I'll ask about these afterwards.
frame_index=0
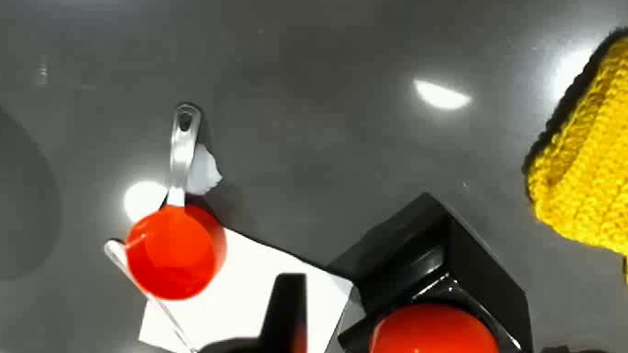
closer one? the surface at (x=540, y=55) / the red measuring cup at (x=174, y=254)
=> The surface at (x=540, y=55)
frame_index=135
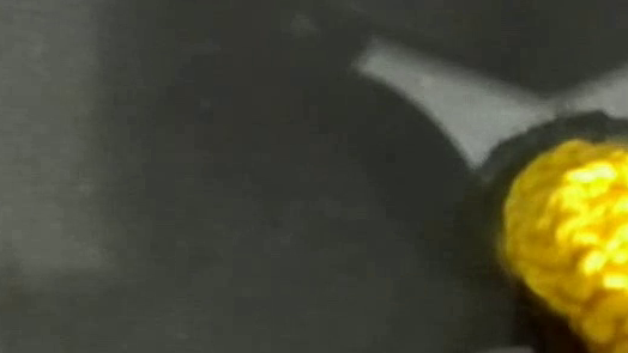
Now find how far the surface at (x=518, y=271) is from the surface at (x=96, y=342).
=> 0.081 m
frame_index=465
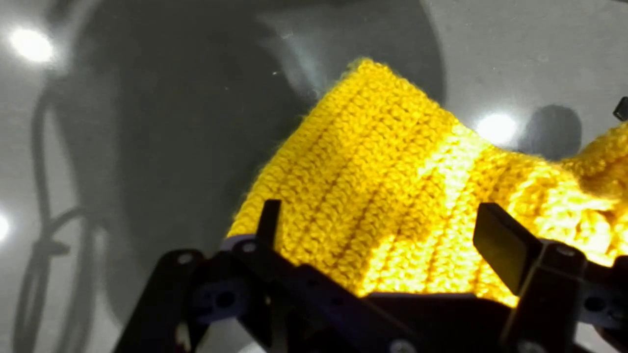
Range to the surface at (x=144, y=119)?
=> 0.228 m
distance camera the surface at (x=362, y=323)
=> 0.075 m
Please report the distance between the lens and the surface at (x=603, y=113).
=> 0.262 m
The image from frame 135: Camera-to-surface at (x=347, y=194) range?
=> 0.168 m
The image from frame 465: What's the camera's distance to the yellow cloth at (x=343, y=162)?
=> 0.209 m
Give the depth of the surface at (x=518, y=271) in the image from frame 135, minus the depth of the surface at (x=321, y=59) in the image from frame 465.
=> -0.081 m
